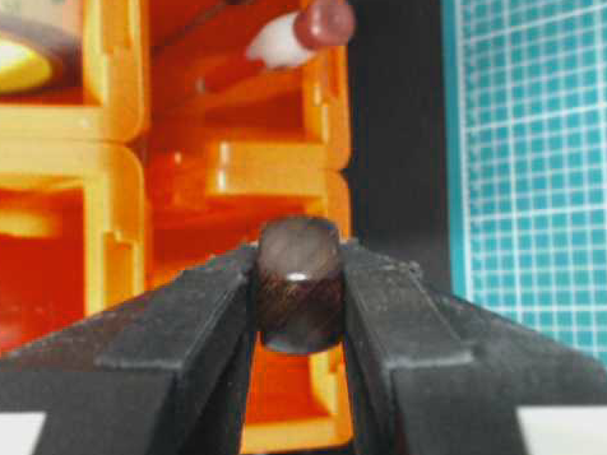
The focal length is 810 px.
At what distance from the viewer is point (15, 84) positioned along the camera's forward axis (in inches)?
11.65

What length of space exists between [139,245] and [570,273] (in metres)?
0.246

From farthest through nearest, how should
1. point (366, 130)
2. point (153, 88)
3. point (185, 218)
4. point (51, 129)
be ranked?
point (366, 130) → point (153, 88) → point (185, 218) → point (51, 129)

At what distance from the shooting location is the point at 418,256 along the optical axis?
1.569ft

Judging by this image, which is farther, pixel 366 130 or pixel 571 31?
pixel 366 130

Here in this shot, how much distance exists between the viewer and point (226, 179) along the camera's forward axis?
0.309 m

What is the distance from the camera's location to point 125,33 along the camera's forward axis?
261 millimetres

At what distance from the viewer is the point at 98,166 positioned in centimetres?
24.9

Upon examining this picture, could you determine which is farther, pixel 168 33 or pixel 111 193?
pixel 168 33

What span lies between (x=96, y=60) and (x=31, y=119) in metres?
0.029

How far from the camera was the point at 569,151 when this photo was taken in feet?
1.369

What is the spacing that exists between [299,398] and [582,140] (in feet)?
0.649

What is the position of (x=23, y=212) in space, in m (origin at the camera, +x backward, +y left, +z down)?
(-0.315, 0.108, -0.006)

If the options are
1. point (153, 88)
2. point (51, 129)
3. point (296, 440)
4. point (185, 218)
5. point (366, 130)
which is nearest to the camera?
point (51, 129)

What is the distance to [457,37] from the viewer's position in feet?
1.538

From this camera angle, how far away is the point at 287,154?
1.040 feet

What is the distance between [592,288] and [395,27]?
0.202 m

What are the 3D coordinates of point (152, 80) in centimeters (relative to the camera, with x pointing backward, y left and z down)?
(-43.4, 8.1, -7.8)

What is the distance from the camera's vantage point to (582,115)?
1.358ft

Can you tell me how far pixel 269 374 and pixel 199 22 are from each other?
174mm

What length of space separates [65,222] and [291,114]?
0.125 m

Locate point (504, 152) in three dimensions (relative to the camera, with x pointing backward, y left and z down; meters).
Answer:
(-0.443, -0.110, -0.041)
